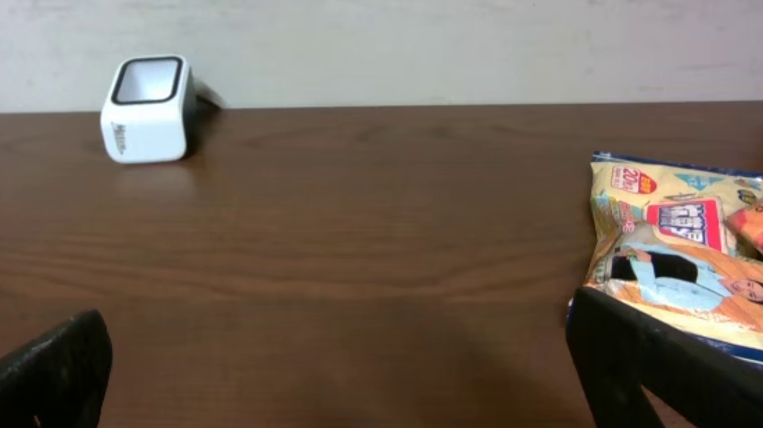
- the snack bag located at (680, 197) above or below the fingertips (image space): Above.
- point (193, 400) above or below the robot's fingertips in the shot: Below.
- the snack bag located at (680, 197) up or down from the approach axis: Down.
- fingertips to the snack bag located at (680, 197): 380 mm.
